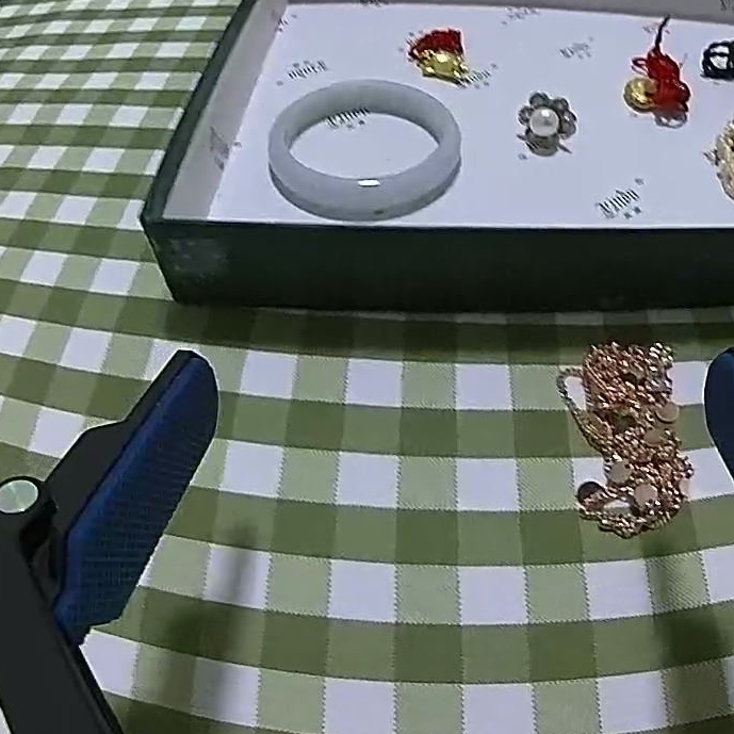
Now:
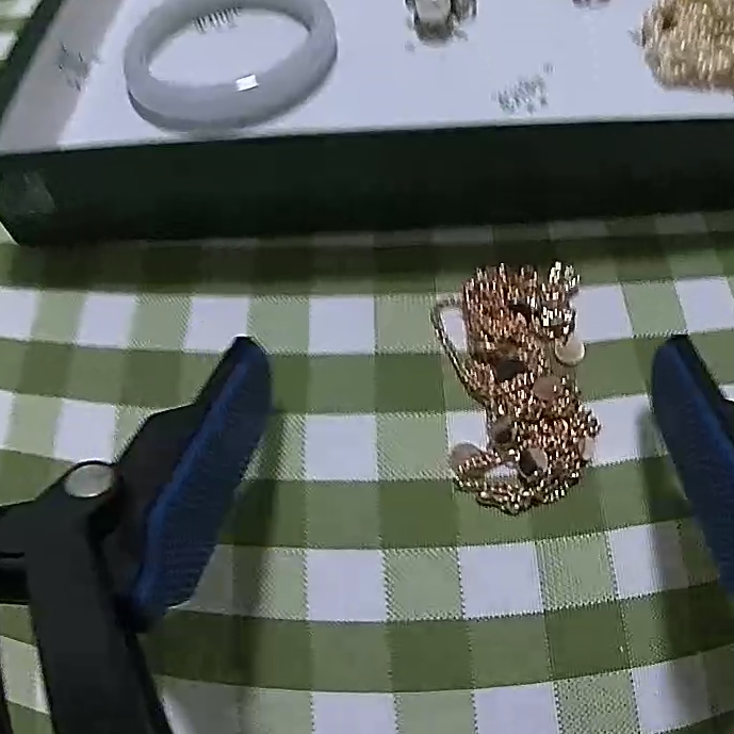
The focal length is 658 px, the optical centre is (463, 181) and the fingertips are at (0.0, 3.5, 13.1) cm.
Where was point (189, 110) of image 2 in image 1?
[337, 198]
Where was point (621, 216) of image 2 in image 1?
[703, 307]
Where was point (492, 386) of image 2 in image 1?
[610, 437]
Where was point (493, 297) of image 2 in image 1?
[609, 367]
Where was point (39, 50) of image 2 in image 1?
[196, 131]
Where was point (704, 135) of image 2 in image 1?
out of view
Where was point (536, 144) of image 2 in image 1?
[635, 245]
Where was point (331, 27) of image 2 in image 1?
[458, 136]
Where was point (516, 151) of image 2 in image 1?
[619, 251]
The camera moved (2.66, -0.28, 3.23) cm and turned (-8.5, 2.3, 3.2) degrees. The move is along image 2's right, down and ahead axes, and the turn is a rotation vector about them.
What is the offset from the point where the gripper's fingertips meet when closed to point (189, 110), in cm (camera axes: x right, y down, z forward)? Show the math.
Match in image 1: (337, 198)
Lens distortion: too large to triangulate
Depth by eye ~ 16.9 cm
Right of the camera ~ -7.5 cm
Down from the camera ~ -2.0 cm
From the fingertips = (right, down, depth) - fingertips = (-7.5, -2.0, 16.9) - (0.0, 3.5, 13.1) = (-7.5, -5.5, 3.8) cm
Between the fingers? no
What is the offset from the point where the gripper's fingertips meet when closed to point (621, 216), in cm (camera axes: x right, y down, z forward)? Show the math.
Match in image 1: (703, 307)
Lens distortion: too large to triangulate
Depth by eye ~ 16.0 cm
Right of the camera = (x - centre x) * depth / focal length = (621 - 463) * 16.0 / 658 = 3.8 cm
Down from the camera = (y - centre y) * depth / focal length = (216 - 181) * 16.0 / 658 = 0.9 cm
From the fingertips = (right, down, depth) - fingertips = (3.8, 0.9, 16.0) - (0.0, 3.5, 13.1) = (3.8, -2.6, 2.9) cm
Between the fingers? no
